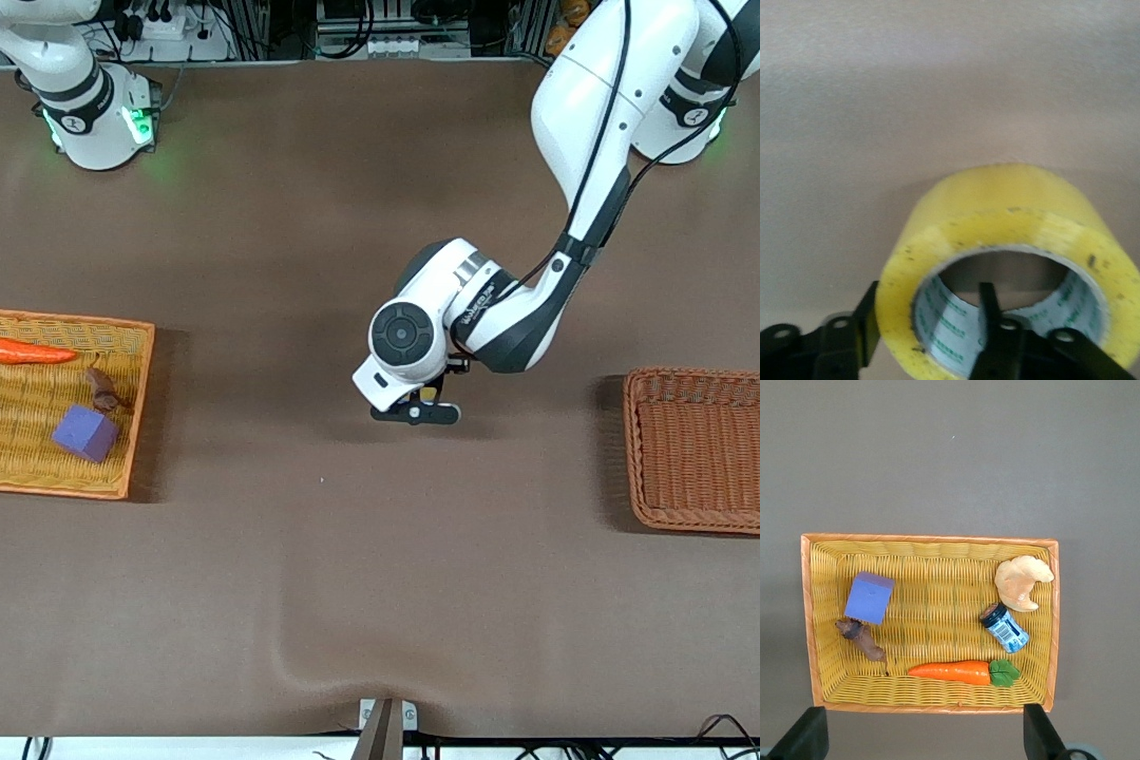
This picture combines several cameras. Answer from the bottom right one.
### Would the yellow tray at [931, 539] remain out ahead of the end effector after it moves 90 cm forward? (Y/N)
N.

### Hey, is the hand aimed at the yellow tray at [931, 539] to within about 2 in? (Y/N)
N.

